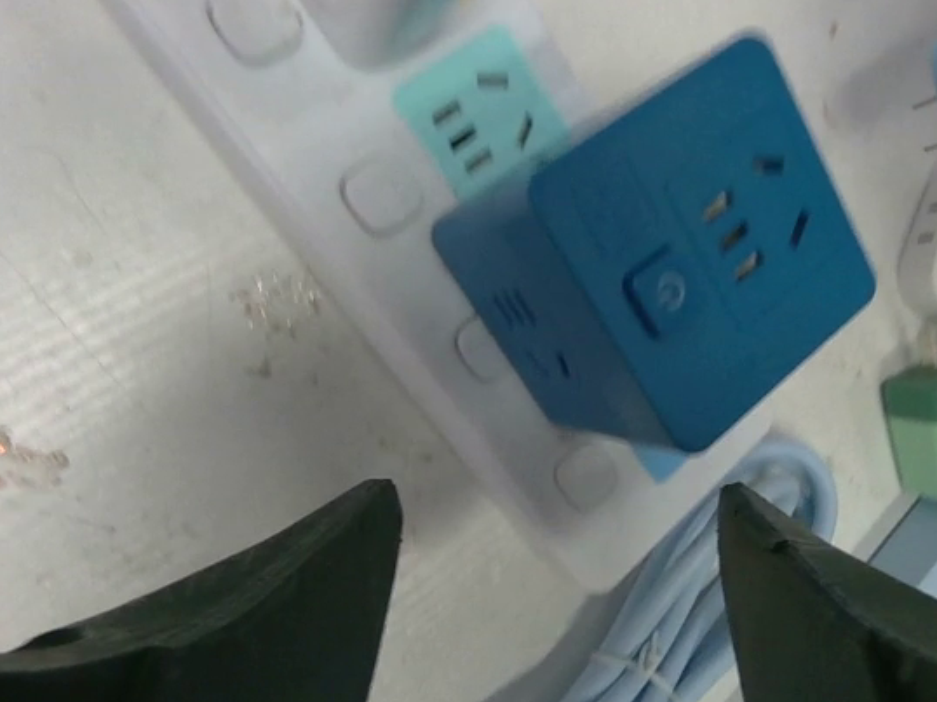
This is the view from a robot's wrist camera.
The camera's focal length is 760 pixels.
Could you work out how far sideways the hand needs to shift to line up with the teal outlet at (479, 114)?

Something like 0.8 in to the left.

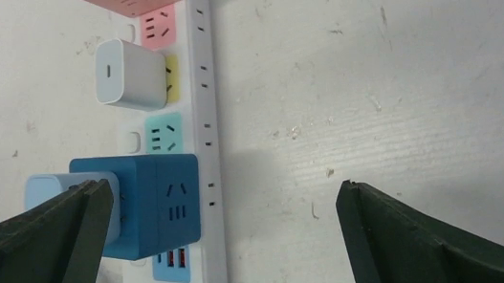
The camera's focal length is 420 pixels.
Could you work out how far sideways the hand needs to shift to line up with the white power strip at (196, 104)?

Something like 0.8 in to the left.

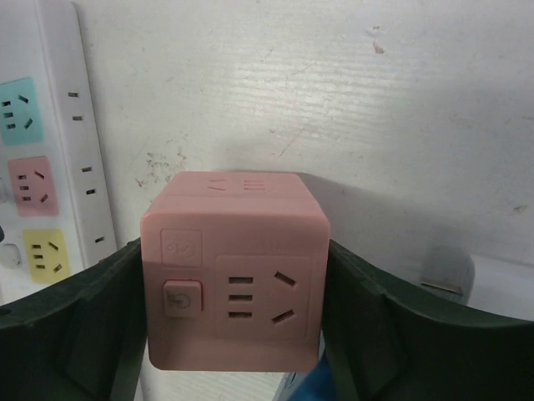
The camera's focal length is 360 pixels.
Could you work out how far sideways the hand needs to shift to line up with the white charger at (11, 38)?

Something like 4.7 in to the left.

